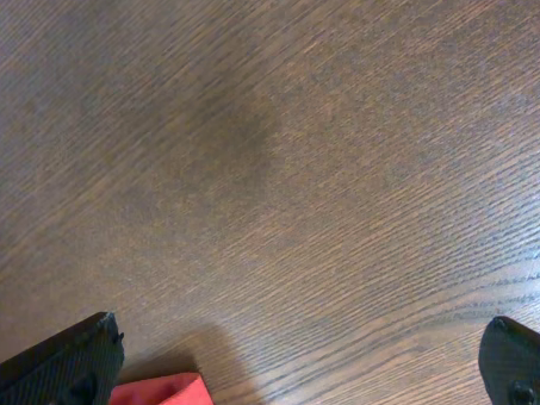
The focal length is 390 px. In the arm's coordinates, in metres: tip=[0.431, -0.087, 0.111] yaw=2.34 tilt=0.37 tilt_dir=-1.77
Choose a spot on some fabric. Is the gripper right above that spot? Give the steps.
Fabric: at (178, 391)
Going straight down, the gripper lands at: (347, 230)
Offset right in the image ≈ -0.100 m
Offset up in the image ≈ -0.105 m
Image right, in the arm's axes = (cos(yaw), sin(yaw)) = (cos(2.34), sin(2.34)) = (-0.696, 0.718)
Image up, in the arm's axes = (-sin(yaw), cos(yaw)) = (-0.718, -0.696)
Move = offset right · image right + offset up · image up = -0.100 · (-0.696, 0.718) + (-0.105) · (-0.718, -0.696) = (0.145, 0.001) m
Goal = tip + move = (0.431, -0.087) + (0.145, 0.001) = (0.576, -0.086) m
Distance to move = √(0.145² + 0.001²) = 0.145 m
Lined up (within 0.02 m)? 0.145 ≥ 0.02, so no
